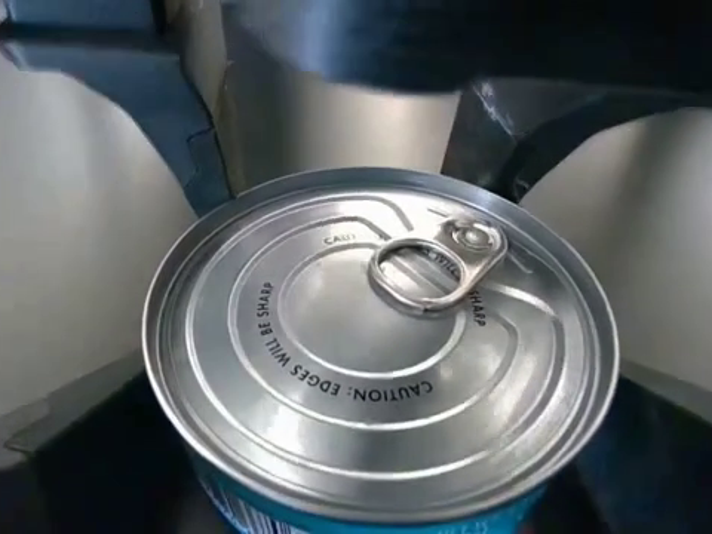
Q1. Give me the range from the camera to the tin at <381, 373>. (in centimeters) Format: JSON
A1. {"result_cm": 8.5}

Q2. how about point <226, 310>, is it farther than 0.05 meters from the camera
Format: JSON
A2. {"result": true}

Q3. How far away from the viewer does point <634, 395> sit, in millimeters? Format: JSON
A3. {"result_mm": 82}

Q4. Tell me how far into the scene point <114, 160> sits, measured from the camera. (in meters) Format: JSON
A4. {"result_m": 0.218}

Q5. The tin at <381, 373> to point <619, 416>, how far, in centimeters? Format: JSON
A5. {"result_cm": 4.2}

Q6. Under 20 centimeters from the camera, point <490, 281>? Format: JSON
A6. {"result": true}

